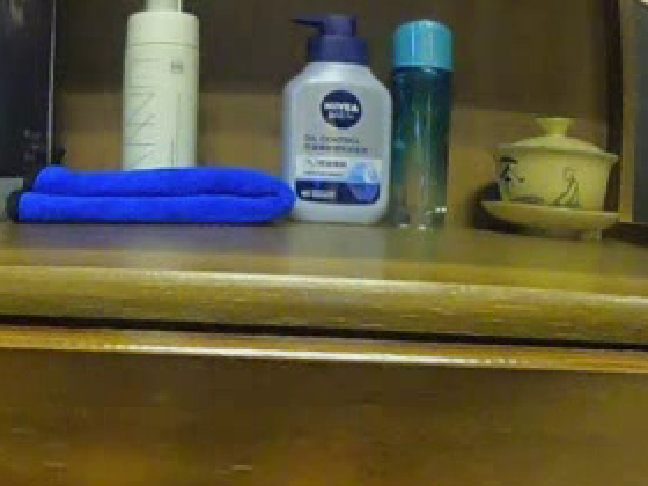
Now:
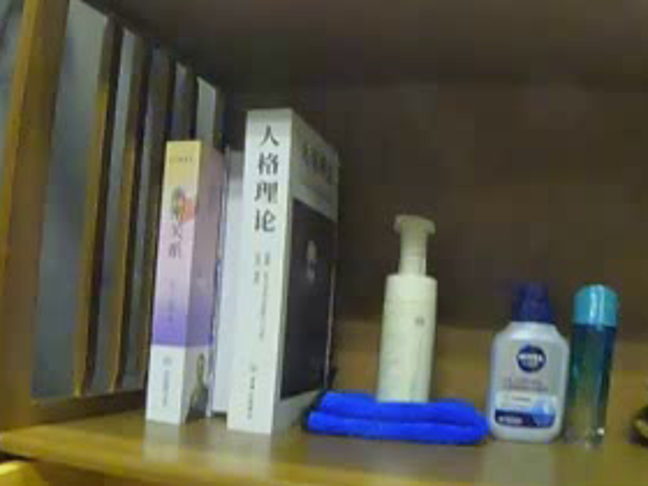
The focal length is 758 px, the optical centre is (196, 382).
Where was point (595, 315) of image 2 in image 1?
[425, 57]
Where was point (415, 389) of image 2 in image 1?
[176, 157]
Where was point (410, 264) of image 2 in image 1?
out of view
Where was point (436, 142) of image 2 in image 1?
out of view
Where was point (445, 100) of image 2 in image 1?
out of view
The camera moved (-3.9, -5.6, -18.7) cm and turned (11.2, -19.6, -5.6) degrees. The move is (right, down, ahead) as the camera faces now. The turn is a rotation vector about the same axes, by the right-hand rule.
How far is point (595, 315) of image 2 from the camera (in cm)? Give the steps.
Same point in image 1: (425, 57)
Lens distortion: too large to triangulate
Estimated depth ≈ 53.7 cm
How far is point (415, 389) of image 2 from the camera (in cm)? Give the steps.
Same point in image 1: (176, 157)
Lens distortion: too large to triangulate
Estimated depth ≈ 59.4 cm
